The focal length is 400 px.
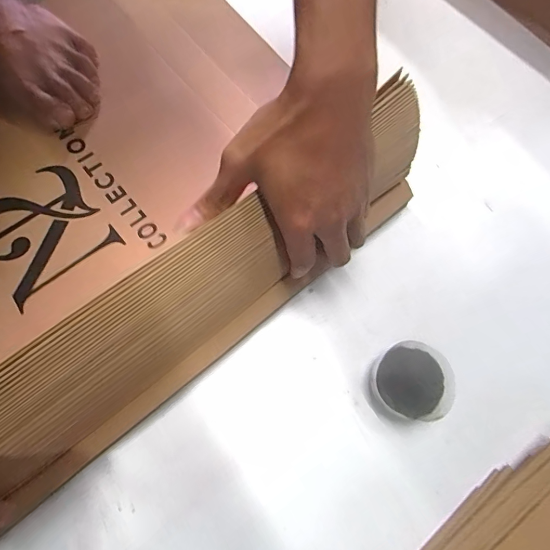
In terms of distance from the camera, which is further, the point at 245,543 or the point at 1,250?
the point at 1,250

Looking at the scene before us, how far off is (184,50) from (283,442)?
401 mm

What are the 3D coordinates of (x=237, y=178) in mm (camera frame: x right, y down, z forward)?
(-24, -63, 258)

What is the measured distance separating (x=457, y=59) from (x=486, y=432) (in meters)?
0.41

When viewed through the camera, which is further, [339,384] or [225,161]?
[339,384]

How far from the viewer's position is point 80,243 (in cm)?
34.3

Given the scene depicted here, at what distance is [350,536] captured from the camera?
31.2 centimetres

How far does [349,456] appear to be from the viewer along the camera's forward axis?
1.093 ft

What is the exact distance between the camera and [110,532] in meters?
0.31

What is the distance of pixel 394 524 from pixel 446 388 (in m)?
0.11

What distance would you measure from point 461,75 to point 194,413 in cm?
46.6

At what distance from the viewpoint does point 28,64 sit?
1.220ft

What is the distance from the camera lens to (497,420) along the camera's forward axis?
0.35 m

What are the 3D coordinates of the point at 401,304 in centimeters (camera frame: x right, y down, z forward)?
(12.0, 2.8, 38.1)

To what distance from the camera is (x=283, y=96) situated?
9.33 inches

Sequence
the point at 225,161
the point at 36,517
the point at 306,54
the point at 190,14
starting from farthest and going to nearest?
the point at 190,14 → the point at 36,517 → the point at 225,161 → the point at 306,54

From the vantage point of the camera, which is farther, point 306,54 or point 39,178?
point 39,178

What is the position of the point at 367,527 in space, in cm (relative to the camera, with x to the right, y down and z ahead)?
(7.3, 19.9, 31.4)

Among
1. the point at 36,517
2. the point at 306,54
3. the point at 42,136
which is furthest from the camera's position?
the point at 42,136

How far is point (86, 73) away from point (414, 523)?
500 mm

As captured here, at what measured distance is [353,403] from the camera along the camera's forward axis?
34.6 centimetres

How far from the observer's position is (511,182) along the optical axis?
423mm

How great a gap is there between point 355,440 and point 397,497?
0.05 m
